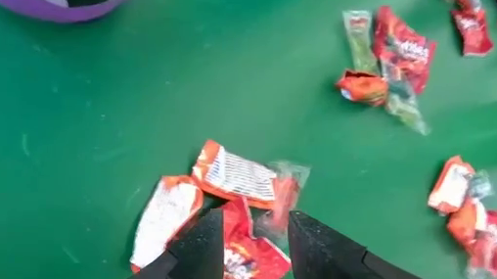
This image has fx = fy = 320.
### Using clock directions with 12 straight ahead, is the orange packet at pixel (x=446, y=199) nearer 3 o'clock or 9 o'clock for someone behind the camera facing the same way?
3 o'clock

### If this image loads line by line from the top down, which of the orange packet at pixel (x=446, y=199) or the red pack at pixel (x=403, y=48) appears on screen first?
the red pack

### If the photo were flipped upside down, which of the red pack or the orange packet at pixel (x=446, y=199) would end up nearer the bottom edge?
the red pack

